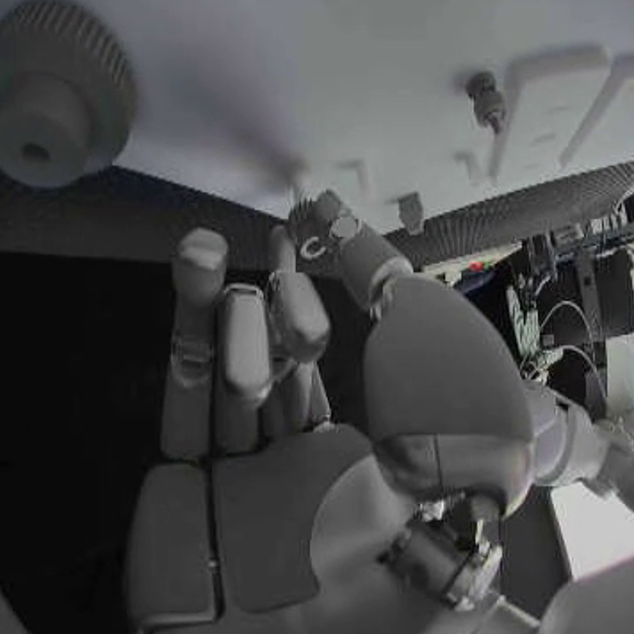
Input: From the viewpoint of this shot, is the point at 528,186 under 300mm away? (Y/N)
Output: Y
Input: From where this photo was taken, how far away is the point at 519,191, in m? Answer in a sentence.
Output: Along the camera's viewing axis, the point at 519,191 is 0.187m out.
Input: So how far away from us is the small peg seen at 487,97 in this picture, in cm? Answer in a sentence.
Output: The camera is separated from the small peg seen at 487,97 by 6.4cm.
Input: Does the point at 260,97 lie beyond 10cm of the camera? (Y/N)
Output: N
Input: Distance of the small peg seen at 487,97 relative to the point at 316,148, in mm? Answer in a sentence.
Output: Between the point at 316,148 and the small peg seen at 487,97, the distance is 82mm.
